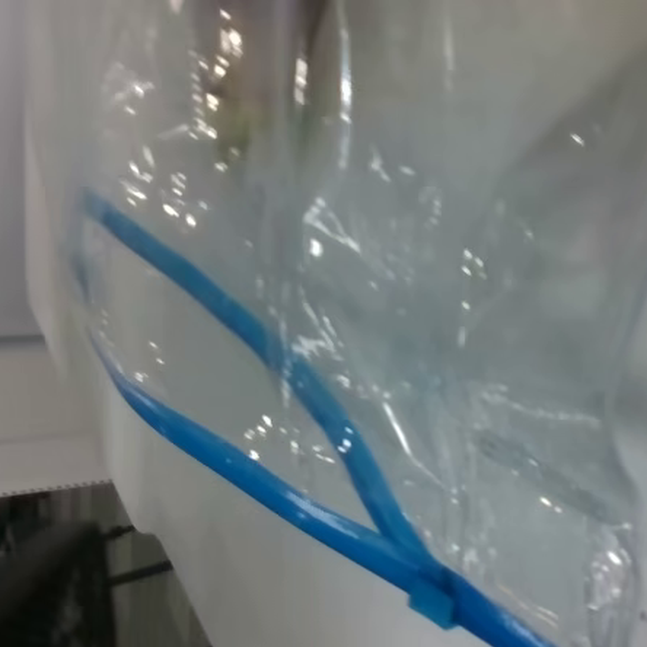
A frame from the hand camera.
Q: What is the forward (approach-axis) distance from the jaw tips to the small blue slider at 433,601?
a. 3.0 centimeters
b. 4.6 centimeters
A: b
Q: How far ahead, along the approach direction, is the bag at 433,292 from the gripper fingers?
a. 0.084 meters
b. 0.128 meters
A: b
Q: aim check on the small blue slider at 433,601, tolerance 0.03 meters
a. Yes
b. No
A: b
